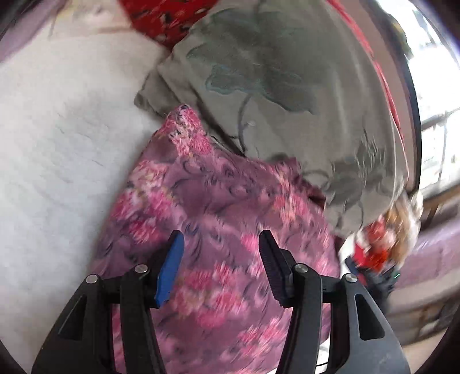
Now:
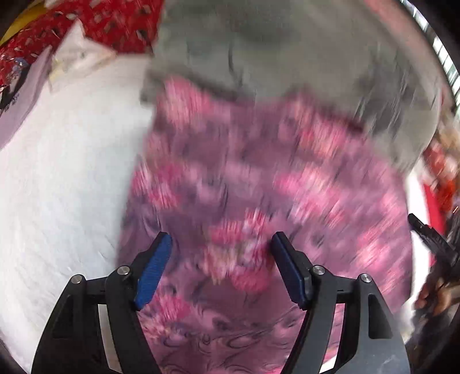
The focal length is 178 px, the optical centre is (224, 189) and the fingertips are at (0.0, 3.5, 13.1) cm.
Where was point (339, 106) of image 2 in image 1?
[309, 180]
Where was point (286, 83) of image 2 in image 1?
[279, 147]
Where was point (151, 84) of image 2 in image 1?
[156, 88]
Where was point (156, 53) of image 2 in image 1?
[175, 54]
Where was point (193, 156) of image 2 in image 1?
[179, 198]
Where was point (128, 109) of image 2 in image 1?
[121, 101]
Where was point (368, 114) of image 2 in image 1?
[329, 191]
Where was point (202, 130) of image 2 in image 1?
[195, 170]
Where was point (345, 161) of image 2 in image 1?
[301, 225]
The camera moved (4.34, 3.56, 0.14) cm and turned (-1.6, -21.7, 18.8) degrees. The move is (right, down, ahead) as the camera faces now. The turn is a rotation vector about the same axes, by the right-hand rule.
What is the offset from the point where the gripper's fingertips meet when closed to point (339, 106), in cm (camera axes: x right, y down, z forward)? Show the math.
Match in image 1: (309, 180)
Lens distortion: too large to triangulate
Depth by eye ≈ 17.9 cm
Right of the camera ≈ 15.1 cm
Down from the camera ≈ -11.0 cm
From the fingertips = (right, down, depth) - fingertips = (15.1, -11.0, 17.9) - (0.0, 3.5, 13.1) = (15.1, -14.5, 4.8) cm
Between the fingers? no
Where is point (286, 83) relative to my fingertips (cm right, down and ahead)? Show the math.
Match in image 1: (279, 147)
Lens distortion: too large to triangulate
Depth by eye ≈ 16.5 cm
Right of the camera ≈ 6.9 cm
Down from the camera ≈ -11.9 cm
From the fingertips = (right, down, depth) - fingertips = (6.9, -11.9, 16.5) - (0.0, 3.5, 13.1) = (6.9, -15.4, 3.4) cm
Between the fingers? no
